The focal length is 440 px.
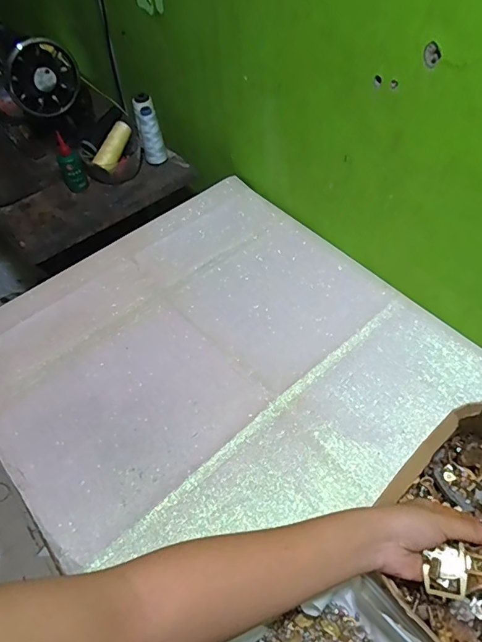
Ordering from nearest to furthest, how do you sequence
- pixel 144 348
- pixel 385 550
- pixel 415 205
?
pixel 385 550
pixel 415 205
pixel 144 348

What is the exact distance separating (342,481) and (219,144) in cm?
68.9

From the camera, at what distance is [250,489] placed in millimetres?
544

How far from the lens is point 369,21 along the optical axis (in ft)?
1.689

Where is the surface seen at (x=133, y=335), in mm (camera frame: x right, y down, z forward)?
(-171, 23, 700)

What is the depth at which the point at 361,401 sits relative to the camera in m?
0.605

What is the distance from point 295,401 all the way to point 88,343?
334mm

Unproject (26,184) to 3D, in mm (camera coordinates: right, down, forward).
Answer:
(-450, -286, 927)

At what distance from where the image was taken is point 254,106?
0.765 m

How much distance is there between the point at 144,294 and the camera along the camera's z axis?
74.9 centimetres

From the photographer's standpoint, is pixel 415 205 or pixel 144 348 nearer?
pixel 415 205

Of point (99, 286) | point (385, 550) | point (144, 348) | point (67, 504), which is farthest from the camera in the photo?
point (99, 286)

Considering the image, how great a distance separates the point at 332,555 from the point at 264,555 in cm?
5.8

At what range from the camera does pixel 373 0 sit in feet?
1.644

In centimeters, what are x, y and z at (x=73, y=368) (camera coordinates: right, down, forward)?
(-25.2, 7.1, 66.5)

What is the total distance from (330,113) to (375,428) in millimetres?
447

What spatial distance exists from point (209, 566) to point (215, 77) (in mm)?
811

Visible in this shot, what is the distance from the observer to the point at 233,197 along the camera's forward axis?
2.805 feet

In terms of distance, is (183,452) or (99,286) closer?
(183,452)

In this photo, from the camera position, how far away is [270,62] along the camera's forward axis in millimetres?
674

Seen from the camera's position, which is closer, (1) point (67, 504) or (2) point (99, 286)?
(1) point (67, 504)

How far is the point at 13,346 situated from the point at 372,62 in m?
0.645

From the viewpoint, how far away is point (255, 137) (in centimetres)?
80.8
